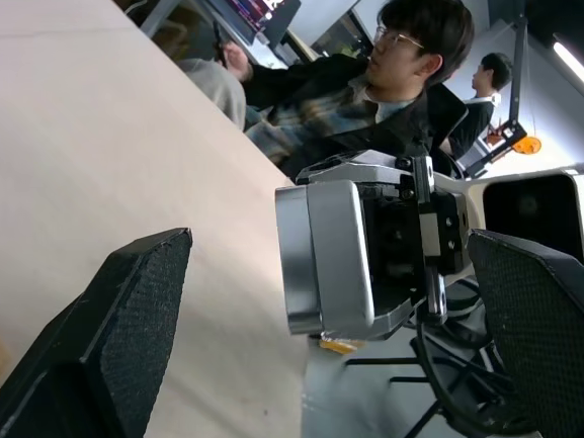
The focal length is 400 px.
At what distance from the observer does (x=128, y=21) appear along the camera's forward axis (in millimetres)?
578

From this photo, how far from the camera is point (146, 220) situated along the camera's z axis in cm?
32.8

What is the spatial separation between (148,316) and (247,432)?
0.776ft

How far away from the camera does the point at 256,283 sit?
0.398 meters

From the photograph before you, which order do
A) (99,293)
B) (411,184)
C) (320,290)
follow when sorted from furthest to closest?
(411,184)
(320,290)
(99,293)

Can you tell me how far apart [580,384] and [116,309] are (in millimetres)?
74

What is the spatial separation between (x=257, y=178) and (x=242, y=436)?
377 millimetres

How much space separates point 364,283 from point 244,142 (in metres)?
0.580

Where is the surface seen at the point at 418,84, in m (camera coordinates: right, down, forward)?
(0.304, -0.325, 0.952)

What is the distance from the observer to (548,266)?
0.072 metres

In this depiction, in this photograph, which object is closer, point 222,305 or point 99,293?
point 99,293

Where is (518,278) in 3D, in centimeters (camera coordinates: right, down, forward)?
(4.6, 1.2, 8.0)

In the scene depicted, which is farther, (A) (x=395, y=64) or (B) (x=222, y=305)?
(A) (x=395, y=64)

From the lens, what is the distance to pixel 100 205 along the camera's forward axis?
0.299m

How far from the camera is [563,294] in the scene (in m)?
0.067

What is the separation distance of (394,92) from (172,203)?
74.7 centimetres

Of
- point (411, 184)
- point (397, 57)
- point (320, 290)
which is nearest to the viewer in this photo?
point (320, 290)

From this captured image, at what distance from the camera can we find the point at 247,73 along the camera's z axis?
104.2cm

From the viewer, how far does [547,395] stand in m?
0.069

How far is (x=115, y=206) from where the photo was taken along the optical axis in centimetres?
31.1

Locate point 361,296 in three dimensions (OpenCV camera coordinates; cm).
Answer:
(1.9, 2.1, 10.8)

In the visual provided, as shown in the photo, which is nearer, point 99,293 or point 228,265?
point 99,293

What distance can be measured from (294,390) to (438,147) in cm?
83.3
